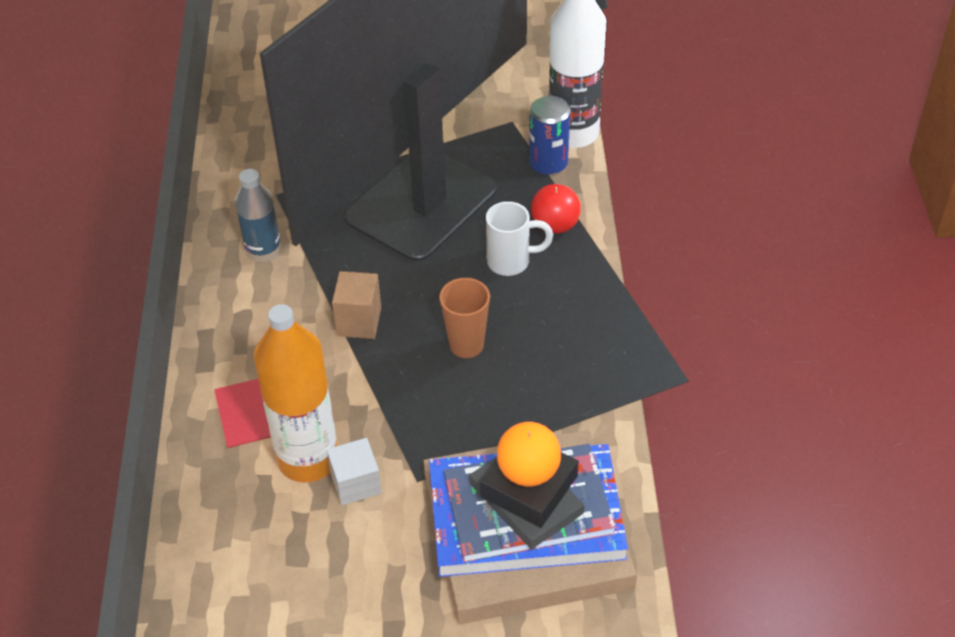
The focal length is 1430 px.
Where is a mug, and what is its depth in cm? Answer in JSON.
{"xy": [511, 238], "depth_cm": 218.1}
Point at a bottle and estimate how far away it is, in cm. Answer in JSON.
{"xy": [295, 397], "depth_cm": 185.3}
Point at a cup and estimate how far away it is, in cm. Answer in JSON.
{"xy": [465, 316], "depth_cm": 204.8}
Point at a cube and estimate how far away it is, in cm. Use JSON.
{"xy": [354, 471], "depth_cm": 194.1}
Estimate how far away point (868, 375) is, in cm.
286.7
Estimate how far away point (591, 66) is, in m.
2.307
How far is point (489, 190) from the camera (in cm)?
235.4
